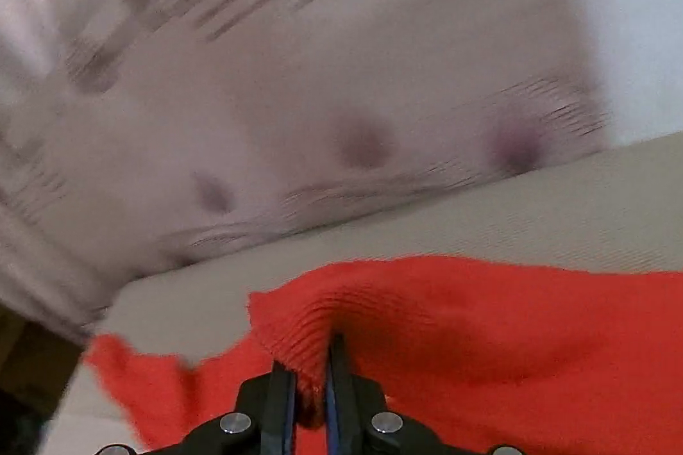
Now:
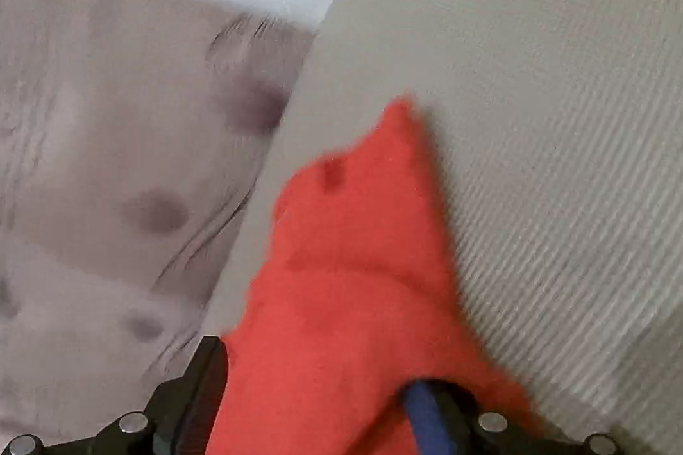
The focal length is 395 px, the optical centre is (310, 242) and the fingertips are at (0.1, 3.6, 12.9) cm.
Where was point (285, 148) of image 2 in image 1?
[502, 197]
